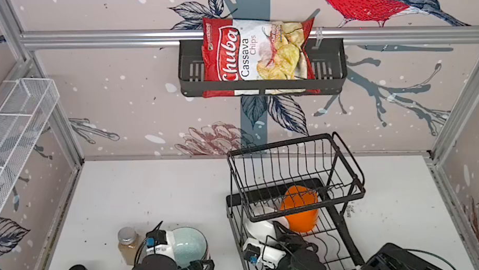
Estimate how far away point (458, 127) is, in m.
1.159
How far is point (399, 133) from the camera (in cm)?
122.3
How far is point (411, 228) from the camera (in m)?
1.057
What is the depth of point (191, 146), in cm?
125.0
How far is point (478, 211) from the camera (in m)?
1.079
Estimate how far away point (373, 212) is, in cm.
108.9
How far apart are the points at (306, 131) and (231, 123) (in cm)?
24.4
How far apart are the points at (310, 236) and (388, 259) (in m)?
0.430
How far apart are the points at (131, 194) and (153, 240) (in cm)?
49.0
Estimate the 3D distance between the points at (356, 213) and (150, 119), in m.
0.683
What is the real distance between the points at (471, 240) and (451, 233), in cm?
8.2
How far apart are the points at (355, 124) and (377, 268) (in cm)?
69.4
